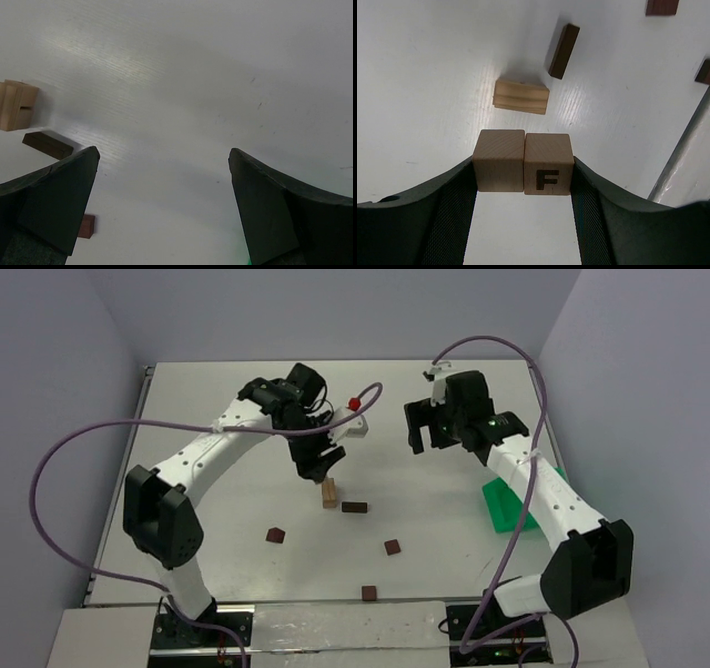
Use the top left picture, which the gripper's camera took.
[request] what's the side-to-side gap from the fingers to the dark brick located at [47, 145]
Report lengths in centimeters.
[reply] Left: 16.2 centimetres
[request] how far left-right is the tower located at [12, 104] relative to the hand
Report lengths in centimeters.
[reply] Left: 19.9 centimetres
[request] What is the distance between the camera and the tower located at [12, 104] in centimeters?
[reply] Approximately 29.0 centimetres
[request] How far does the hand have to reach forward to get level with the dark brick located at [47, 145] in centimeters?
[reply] Approximately 9.2 centimetres
